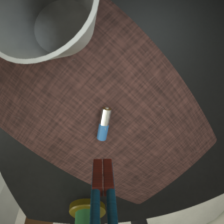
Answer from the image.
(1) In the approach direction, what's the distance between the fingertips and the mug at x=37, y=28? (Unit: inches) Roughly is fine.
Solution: 3in
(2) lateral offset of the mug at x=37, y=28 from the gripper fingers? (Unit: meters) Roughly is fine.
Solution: 0.08m left
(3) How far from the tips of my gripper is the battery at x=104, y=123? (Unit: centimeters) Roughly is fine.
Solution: 8cm
